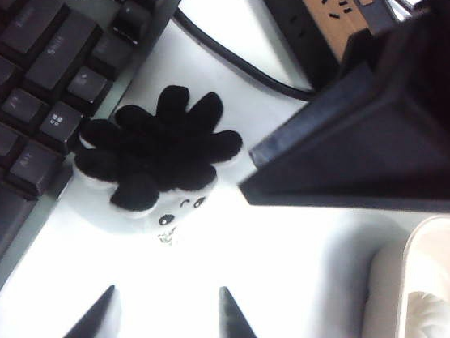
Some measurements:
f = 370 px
Query: Does the wood-topped power strip at pixel (x=320, y=1) appear somewhere other than left of the photo's centre? Format: JSON
Result: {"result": "yes"}
Query: Nudging the wood-topped power strip at pixel (x=320, y=1) so it sits further from the image's vertical centre line means moving it which way, right or left? Format: JSON
Result: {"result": "right"}
